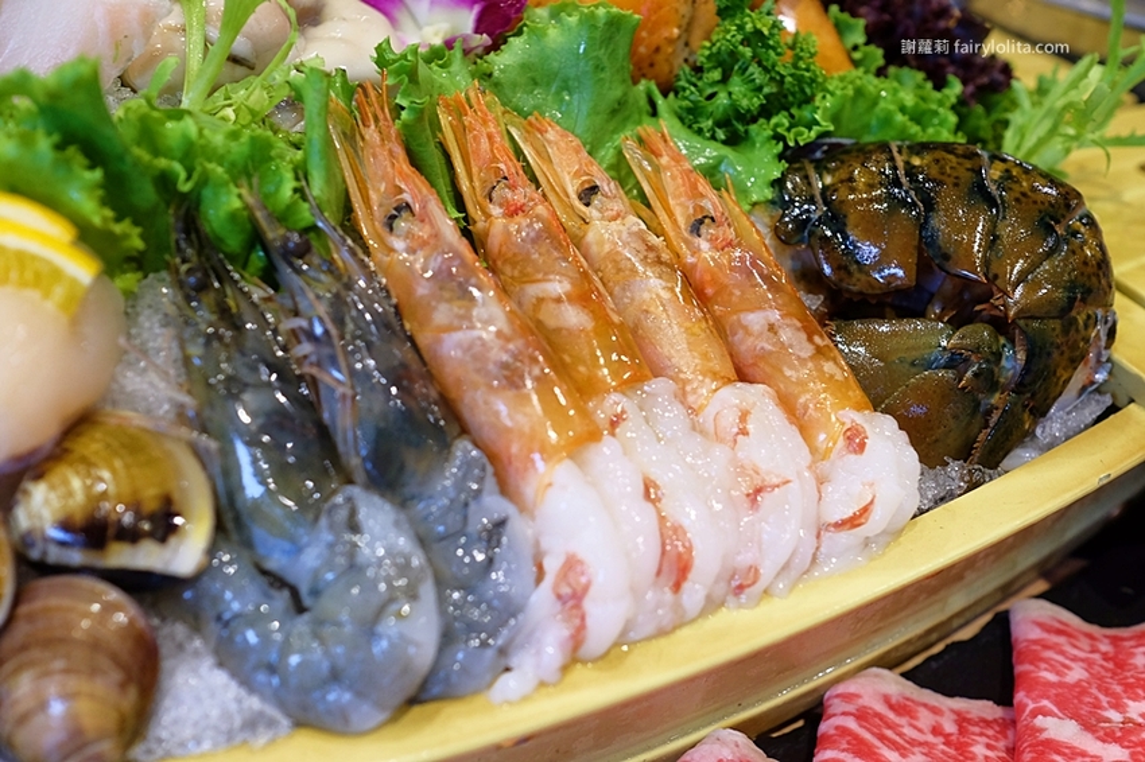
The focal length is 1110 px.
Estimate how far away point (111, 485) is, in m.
0.25
